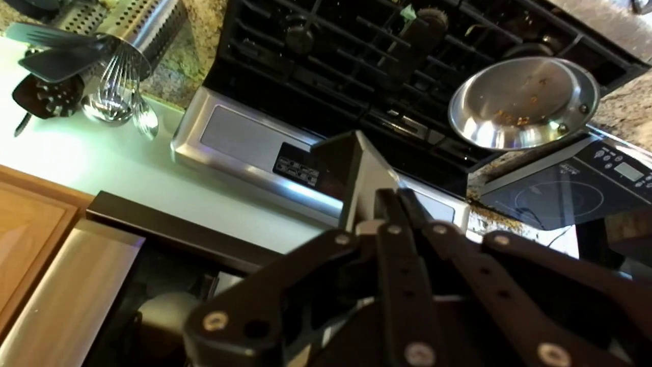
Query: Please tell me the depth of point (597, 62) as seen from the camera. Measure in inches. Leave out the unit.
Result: 27.5
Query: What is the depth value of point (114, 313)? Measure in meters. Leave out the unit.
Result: 0.404
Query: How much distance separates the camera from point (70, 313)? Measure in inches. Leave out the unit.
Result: 15.1
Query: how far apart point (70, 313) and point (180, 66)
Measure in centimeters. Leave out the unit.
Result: 75.1
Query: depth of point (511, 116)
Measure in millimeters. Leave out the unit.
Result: 830
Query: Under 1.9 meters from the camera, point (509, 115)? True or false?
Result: True.
